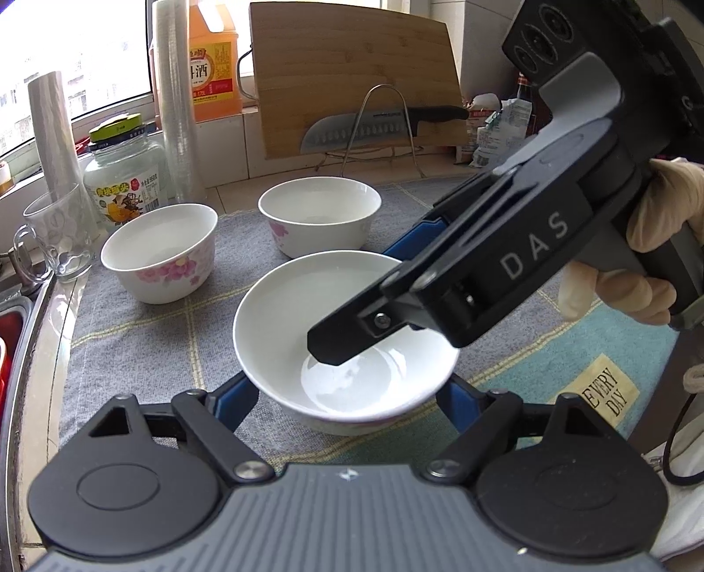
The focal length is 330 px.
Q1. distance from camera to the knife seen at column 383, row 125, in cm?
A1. approximately 42.4 centimeters

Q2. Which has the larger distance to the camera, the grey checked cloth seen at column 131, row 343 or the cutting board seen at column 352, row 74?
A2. the cutting board

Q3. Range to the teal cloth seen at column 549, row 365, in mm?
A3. approximately 210 millimeters

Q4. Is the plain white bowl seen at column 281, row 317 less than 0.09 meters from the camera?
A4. nope

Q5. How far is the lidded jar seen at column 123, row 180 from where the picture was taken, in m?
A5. approximately 0.291 meters

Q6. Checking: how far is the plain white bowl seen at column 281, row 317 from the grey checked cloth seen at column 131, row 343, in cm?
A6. approximately 14.3 centimeters

